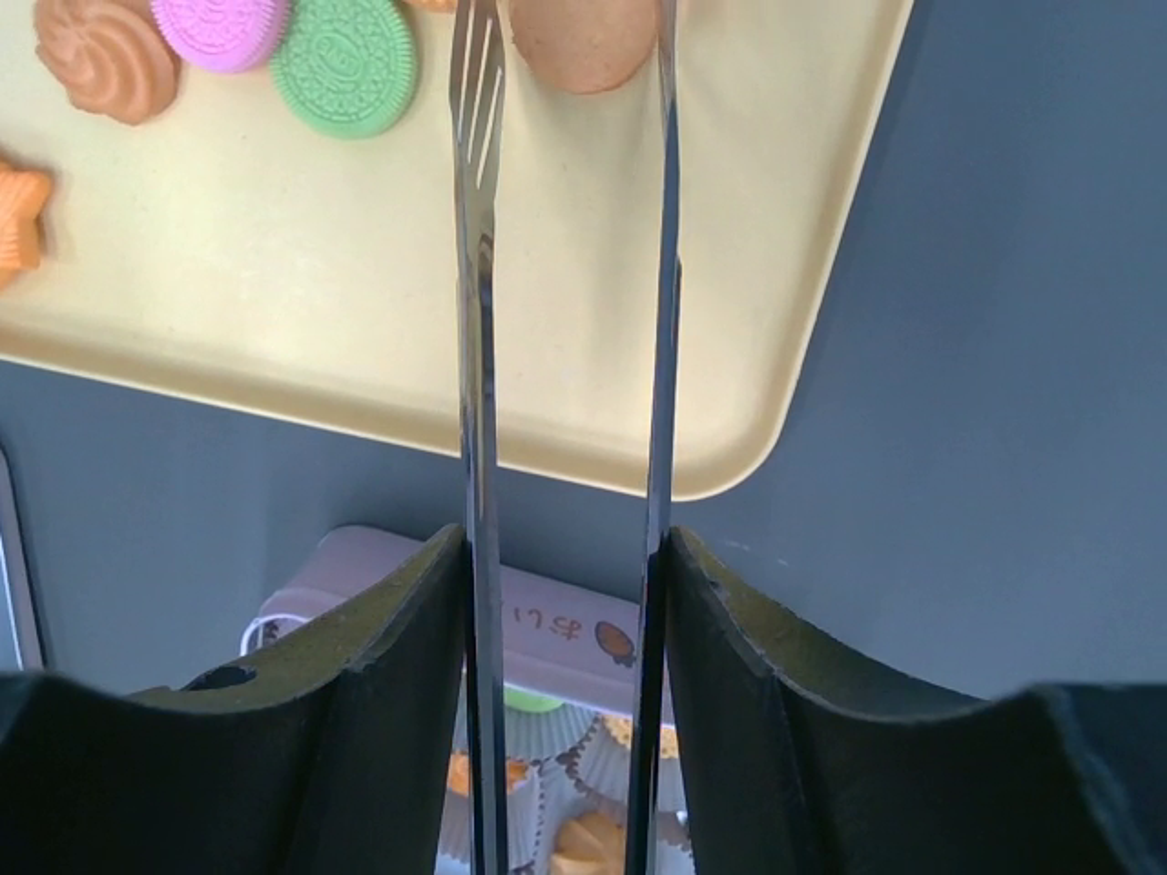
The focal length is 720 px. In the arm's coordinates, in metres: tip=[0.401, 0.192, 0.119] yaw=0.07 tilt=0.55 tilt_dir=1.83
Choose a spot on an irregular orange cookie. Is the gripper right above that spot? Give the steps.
Irregular orange cookie: pixel (103, 46)
Going straight down, the gripper lands at: (603, 405)
Offset right in the image ≈ -0.146 m
Offset up in the image ≈ 0.108 m
Image right, in the arm's axes = (cos(yaw), sin(yaw)) = (cos(0.07), sin(0.07)) = (0.998, 0.070)
Image up, in the arm's axes = (-sin(yaw), cos(yaw)) = (-0.070, 0.998)
Move = offset right * image right + offset up * image up = -0.146 * (0.998, 0.070) + 0.108 * (-0.070, 0.998) = (-0.153, 0.098) m
Target = tip + move = (0.401, 0.192) + (-0.153, 0.098) = (0.248, 0.290) m
Distance to move = sqrt((-0.153)^2 + 0.098^2) = 0.182 m
Lined up (within 0.02 m)? 0.182 >= 0.02, so no
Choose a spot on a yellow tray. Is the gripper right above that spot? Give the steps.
Yellow tray: pixel (248, 263)
Going straight down, the gripper lands at: (603, 405)
Offset right in the image ≈ -0.120 m
Offset up in the image ≈ 0.047 m
Image right, in the arm's axes = (cos(yaw), sin(yaw)) = (cos(0.07), sin(0.07)) = (0.998, 0.070)
Image up, in the arm's axes = (-sin(yaw), cos(yaw)) = (-0.070, 0.998)
Move = offset right * image right + offset up * image up = -0.120 * (0.998, 0.070) + 0.047 * (-0.070, 0.998) = (-0.123, 0.039) m
Target = tip + move = (0.401, 0.192) + (-0.123, 0.039) = (0.278, 0.231) m
Distance to move = sqrt((-0.123)^2 + 0.039^2) = 0.129 m
Lined up (within 0.02 m)? 0.129 >= 0.02, so no
